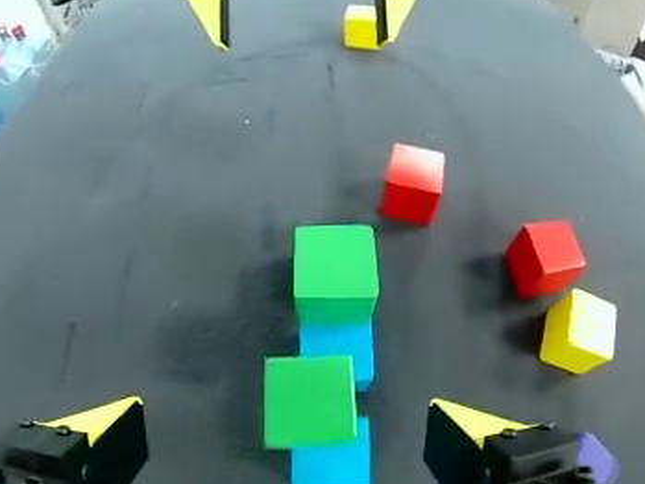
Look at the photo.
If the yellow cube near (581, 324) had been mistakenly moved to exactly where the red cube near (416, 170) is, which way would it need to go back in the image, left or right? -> Right.
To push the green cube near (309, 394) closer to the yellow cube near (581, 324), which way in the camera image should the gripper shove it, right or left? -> Right.
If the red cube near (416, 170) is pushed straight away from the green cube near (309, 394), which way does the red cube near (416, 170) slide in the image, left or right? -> Right.
